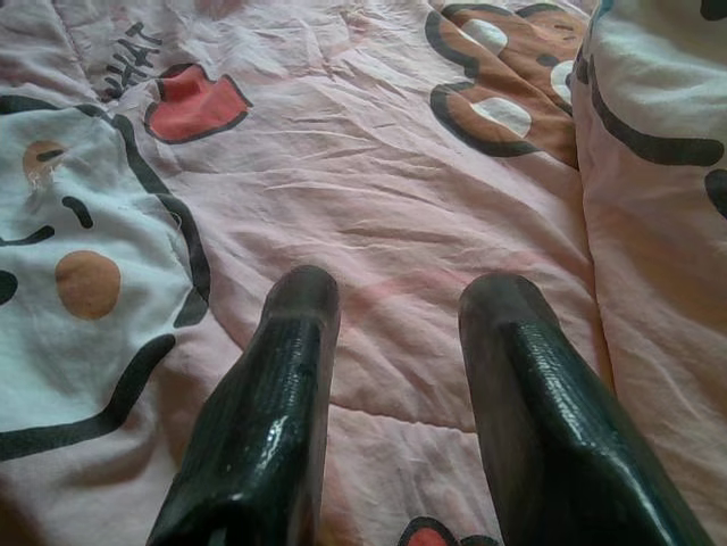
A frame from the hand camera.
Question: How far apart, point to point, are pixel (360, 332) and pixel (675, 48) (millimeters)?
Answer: 168

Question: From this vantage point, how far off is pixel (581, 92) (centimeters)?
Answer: 21.3

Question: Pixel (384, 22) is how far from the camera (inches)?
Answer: 11.8

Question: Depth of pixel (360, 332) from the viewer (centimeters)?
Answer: 17.6

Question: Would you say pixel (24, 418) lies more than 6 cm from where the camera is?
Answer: Yes

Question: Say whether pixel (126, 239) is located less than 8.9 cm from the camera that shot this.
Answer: No

